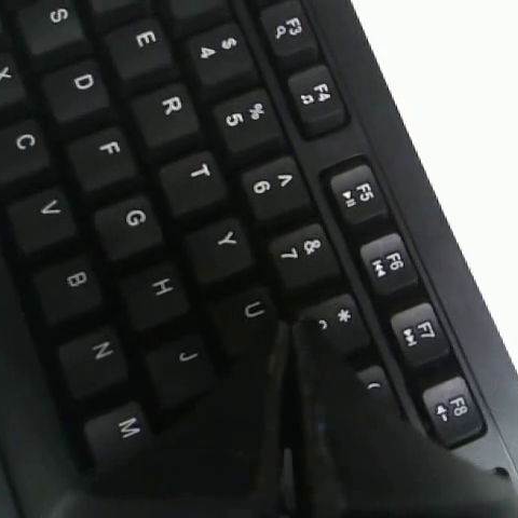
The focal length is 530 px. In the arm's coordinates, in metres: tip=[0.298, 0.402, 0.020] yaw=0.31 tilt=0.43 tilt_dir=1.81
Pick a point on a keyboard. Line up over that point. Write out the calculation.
Keyboard: pixel (181, 175)
Spot straight below the gripper: (287, 377)
Gap right in the image ≈ -0.027 m
Gap up in the image ≈ 0.050 m
Image right, in the arm's axes = (cos(yaw), sin(yaw)) = (cos(0.31), sin(0.31)) = (0.952, 0.305)
Image up, in the arm's axes = (-sin(yaw), cos(yaw)) = (-0.305, 0.952)
Move = gap right · image right + gap up · image up = -0.027 · (0.952, 0.305) + 0.050 · (-0.305, 0.952) = (-0.041, 0.039) m
Target = tip + move = (0.298, 0.402) + (-0.041, 0.039) = (0.257, 0.441) m
Length of the move = √((-0.041)² + 0.039²) = 0.057 m
Lined up to begin with (within 0.02 m)? 0.057 ≥ 0.02, so no
